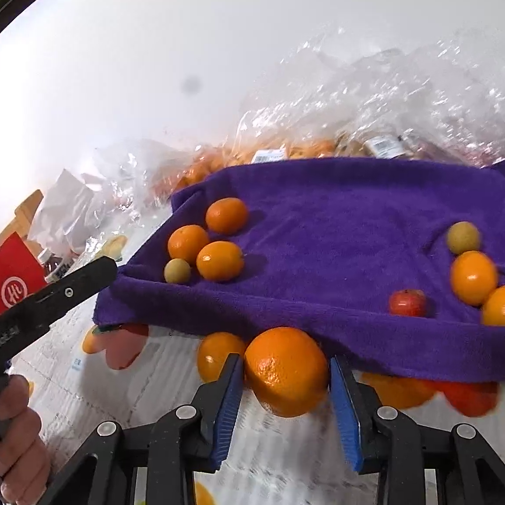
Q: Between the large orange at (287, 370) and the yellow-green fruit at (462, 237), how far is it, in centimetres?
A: Roughly 16 cm.
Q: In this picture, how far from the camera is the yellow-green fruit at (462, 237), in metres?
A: Roughly 0.16 m.
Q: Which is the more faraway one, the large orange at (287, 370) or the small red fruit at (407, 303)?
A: The small red fruit.
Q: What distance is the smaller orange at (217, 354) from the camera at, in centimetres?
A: Roughly 14 cm.
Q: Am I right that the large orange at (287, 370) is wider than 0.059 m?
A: Nope.
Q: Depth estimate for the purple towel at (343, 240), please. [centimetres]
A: Roughly 21 cm.
